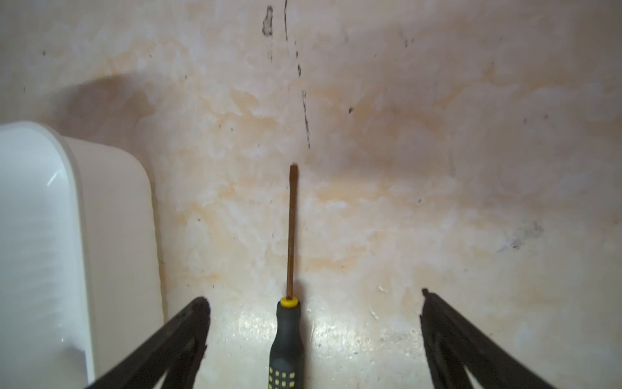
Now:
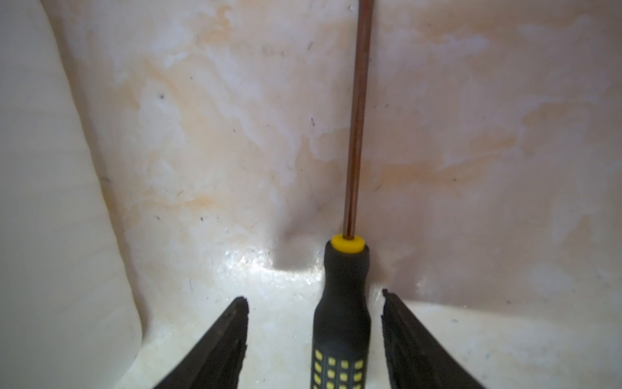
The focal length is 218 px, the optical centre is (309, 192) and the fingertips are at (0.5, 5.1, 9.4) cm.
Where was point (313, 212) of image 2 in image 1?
[273, 283]
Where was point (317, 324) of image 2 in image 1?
[271, 351]
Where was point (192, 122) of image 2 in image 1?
[213, 233]
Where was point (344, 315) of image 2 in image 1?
[285, 344]
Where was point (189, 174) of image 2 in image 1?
[208, 261]
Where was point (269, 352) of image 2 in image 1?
[248, 379]
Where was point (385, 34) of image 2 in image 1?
[303, 199]
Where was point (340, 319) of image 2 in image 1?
[283, 346]
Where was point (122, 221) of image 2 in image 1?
[167, 287]
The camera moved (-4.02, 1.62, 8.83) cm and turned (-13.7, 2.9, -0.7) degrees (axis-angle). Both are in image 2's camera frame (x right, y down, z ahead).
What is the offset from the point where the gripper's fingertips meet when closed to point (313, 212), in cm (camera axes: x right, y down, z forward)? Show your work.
Match in image 1: (273, 283)
Lens distortion: small
With the camera's turn undone = (273, 283) rotated by (13.7, -2.9, 0.7) degrees = (264, 226)
Shift in x = 264 − 313 = -49 px
Pixels from centre = 264 − 309 = -45 px
Depth = (focal length × move right − pixels from centre × move ahead) / shift = (218 × (-4.02) − (-45) × 8.83) / (-49) = (-876.36 − (-397.35)) / (-49) = -479.01 / (-49) = 9.8 cm
Right of the camera = (x − centre x) × depth / focal length = (313 − 309) × 9.8 / 218 = 0.2 cm
Down from the camera = (y − centre y) × depth / focal length = (212 − 192) × 9.8 / 218 = 0.9 cm
From the fingertips = (right, down, depth) − fingertips = (0.2, 0.9, 9.8) − (0.5, 5.1, 9.4) = (-0.3, -4.2, 0.4) cm
Would the fingertips close on that exact spot? no
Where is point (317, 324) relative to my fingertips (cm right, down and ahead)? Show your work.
Match in image 1: (271, 351)
Lens distortion: small
With the camera's turn undone = (271, 351) rotated by (13.7, -2.9, 0.7) degrees = (264, 282)
Shift in x = 264 − 317 = -53 px
Pixels from centre = 264 − 309 = -45 px
Depth = (focal length × move right − pixels from centre × move ahead) / shift = (218 × (-4.02) − (-45) × 8.83) / (-53) = (-876.36 − (-397.35)) / (-53) = -479.01 / (-53) = 9.0 cm
Right of the camera ≈ 0.3 cm
Down from the camera ≈ 5.1 cm
From the fingertips = (right, down, depth) − fingertips = (0.3, 5.1, 9.0) − (0.5, 5.1, 9.4) = (-0.2, 0.0, -0.4) cm
Would the fingertips close on that exact spot? yes
